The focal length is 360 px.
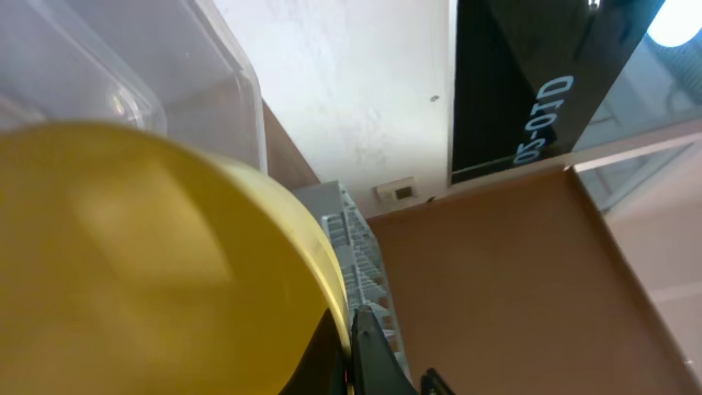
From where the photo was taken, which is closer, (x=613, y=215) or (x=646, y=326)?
(x=646, y=326)

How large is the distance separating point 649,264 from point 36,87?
1.701 meters

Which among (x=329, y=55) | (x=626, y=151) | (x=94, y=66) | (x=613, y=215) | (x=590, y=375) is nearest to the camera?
(x=94, y=66)

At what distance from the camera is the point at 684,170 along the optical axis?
1359 millimetres

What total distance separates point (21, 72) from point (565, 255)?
137.8 centimetres

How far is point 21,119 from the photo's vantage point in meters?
0.206

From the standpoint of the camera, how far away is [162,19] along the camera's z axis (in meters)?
0.259

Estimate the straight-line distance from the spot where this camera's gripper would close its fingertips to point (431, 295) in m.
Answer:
1.186

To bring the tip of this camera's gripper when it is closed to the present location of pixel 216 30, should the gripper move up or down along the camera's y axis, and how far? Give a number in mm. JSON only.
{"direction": "up", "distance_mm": 163}

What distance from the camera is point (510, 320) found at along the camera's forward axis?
114.2 cm

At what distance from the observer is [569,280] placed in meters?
1.165

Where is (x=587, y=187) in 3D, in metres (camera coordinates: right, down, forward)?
(0.867, -0.042, 1.303)

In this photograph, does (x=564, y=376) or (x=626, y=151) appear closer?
(x=564, y=376)

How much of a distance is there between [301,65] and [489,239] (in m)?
0.933

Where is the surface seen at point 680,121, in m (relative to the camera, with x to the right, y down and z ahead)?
(1.072, -0.253, 1.152)

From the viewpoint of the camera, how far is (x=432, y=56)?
682 millimetres

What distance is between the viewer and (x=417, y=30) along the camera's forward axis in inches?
24.39

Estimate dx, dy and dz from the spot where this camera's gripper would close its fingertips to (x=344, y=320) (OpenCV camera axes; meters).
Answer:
(-0.001, -0.006, -0.013)

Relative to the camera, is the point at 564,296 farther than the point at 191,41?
Yes

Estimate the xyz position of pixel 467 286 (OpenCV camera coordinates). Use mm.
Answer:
(391, 299, 1206)

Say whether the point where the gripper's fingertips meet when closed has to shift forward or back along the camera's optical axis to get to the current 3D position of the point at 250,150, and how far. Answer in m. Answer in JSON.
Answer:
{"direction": "forward", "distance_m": 0.182}

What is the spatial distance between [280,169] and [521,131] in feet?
2.496

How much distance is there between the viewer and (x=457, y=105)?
0.872 m

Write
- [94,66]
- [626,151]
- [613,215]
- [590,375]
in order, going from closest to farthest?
[94,66]
[590,375]
[626,151]
[613,215]

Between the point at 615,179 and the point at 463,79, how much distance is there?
90.7cm

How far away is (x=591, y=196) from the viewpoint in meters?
1.249

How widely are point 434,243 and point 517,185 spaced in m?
0.382
